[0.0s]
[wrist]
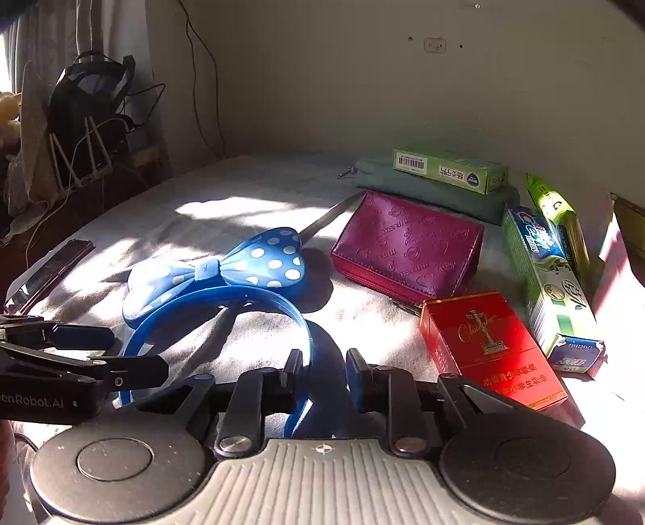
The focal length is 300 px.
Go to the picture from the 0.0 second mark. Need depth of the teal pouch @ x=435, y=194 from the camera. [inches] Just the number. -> 12.0
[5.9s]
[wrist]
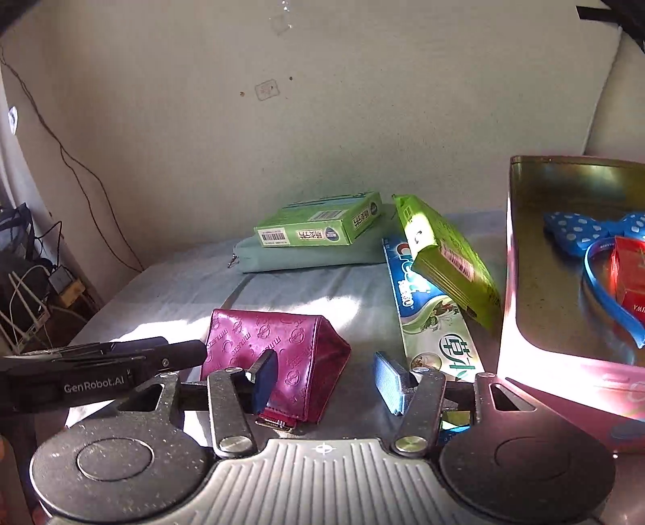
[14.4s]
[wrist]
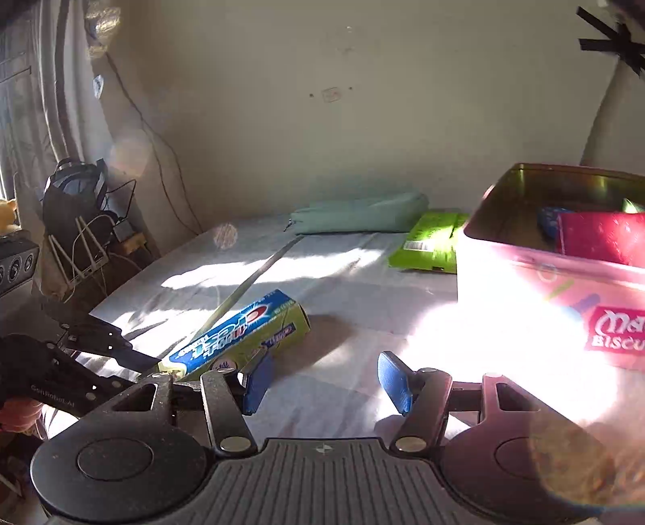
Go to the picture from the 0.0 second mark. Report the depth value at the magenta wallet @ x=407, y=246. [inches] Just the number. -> 7.5
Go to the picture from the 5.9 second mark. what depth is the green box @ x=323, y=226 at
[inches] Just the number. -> 10.0
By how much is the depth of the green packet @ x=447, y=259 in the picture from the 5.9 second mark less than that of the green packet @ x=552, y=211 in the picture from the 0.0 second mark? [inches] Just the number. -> 1.1
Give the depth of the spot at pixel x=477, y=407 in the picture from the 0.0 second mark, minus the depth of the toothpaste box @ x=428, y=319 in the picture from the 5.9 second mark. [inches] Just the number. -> -3.6
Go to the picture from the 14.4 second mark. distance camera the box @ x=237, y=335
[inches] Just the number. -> 8.3
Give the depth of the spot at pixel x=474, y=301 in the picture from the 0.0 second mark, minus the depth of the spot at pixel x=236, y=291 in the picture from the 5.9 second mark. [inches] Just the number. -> -6.3
